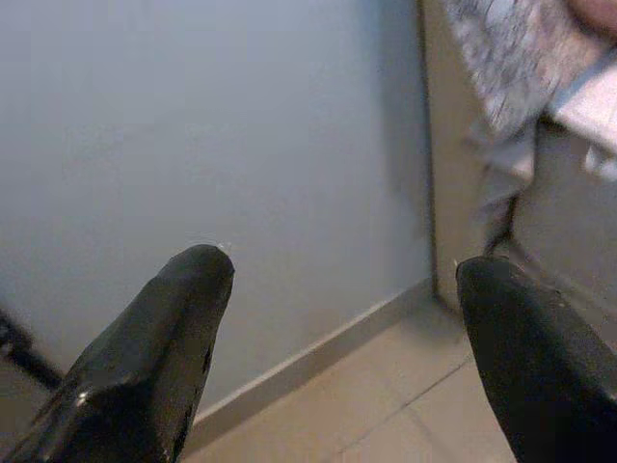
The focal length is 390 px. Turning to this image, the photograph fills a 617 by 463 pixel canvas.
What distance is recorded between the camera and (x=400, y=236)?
83.4 centimetres

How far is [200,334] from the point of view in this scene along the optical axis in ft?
0.262

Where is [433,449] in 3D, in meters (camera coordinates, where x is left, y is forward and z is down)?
(-0.235, 0.759, 0.412)

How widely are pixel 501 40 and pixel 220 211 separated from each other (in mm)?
437

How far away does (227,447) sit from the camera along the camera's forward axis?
84.6 cm

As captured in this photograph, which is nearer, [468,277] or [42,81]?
[468,277]

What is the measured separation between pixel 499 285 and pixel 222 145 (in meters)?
0.521

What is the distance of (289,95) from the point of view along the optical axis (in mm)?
569

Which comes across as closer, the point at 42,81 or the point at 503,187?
the point at 42,81

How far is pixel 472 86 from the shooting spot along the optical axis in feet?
1.611

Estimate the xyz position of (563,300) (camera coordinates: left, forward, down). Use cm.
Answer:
(-4.8, 7.4, 1.2)

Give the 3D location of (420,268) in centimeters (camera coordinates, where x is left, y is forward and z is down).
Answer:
(-25.2, 91.2, 7.9)

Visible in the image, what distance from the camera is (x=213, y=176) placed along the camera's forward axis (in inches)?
22.61

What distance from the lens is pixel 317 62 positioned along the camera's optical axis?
564 millimetres

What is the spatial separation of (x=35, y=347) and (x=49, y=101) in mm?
350

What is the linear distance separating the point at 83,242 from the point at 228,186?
0.209 m

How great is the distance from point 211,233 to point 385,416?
1.721ft

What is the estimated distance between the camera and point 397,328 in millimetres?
938

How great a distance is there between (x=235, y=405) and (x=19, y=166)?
603 mm

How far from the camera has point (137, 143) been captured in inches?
19.80

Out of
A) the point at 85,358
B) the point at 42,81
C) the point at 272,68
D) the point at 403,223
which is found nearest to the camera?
the point at 85,358

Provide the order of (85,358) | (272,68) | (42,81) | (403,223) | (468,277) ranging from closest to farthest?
(85,358) → (468,277) → (42,81) → (272,68) → (403,223)

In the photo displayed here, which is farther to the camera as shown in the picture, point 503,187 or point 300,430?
point 300,430
